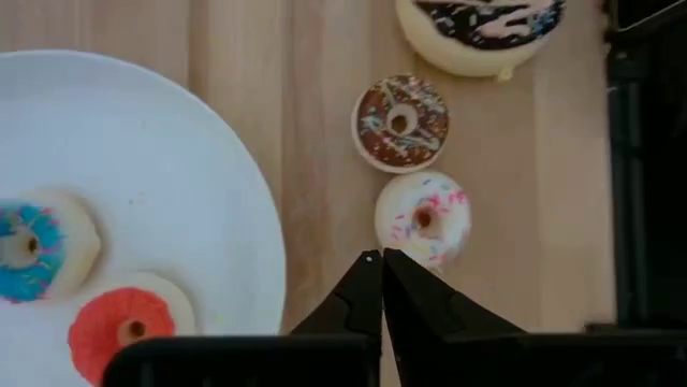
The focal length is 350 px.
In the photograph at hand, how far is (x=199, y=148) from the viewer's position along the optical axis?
0.505 ft

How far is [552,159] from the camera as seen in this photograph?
19.4cm

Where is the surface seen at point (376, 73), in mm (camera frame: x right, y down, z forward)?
(16, -66, 185)

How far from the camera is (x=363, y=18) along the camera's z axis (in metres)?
0.186

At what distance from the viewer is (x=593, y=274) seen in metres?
0.193

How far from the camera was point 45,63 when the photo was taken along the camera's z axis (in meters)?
0.154

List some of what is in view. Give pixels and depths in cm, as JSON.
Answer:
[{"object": "large dark brown sprinkled donut", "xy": [480, 27], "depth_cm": 16.0}, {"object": "tiny blue donut", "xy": [27, 247], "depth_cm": 14.4}, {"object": "white plate", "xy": [205, 216], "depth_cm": 15.3}, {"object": "tiny red donut", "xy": [130, 327], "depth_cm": 14.3}, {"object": "tiny brown donut", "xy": [399, 120], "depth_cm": 16.7}, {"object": "tiny white-pink donut", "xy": [424, 219], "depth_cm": 16.7}]

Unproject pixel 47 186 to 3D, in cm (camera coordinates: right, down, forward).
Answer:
(-13.0, -0.5, 15.0)

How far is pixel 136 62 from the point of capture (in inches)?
6.78

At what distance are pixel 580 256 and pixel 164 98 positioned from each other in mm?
229

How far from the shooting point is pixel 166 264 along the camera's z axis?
150 mm

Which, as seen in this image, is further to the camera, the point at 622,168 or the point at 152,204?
the point at 622,168

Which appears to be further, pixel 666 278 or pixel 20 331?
pixel 666 278

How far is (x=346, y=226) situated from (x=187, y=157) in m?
0.082

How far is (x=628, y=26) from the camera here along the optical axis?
0.596 feet

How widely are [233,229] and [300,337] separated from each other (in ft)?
0.409

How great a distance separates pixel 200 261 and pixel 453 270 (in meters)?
0.126
